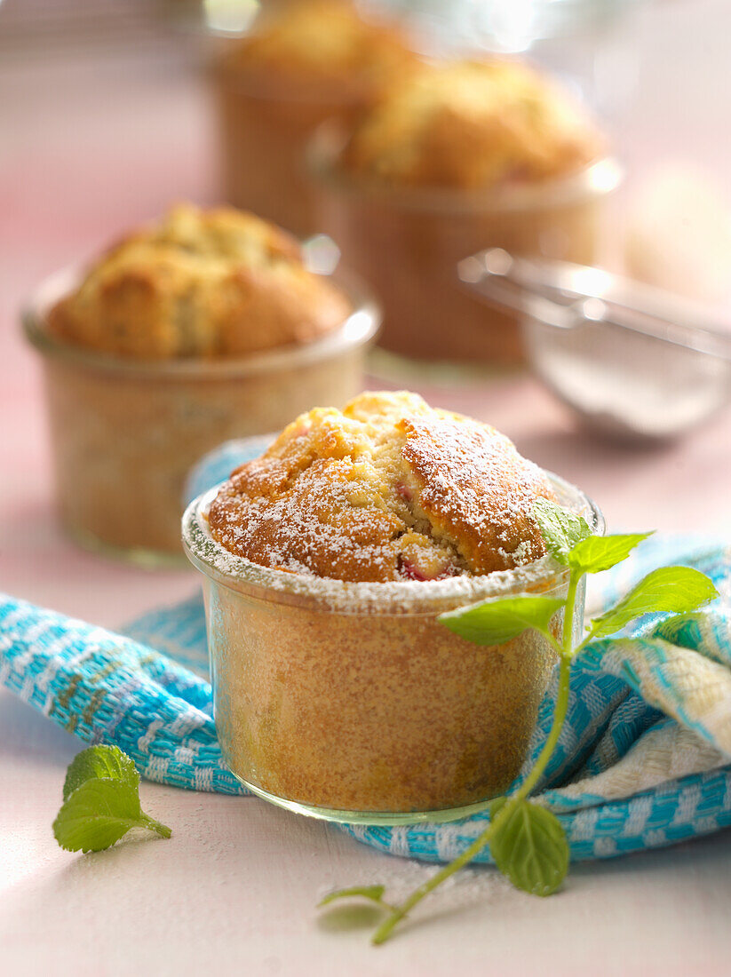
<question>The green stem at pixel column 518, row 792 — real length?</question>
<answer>8.2 cm.</answer>
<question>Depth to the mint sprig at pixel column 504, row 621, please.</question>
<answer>39.5 cm.</answer>
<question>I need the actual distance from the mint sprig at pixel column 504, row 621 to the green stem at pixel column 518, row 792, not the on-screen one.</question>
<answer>3.6 cm.</answer>
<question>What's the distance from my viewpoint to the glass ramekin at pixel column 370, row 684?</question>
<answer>40.5 cm.</answer>
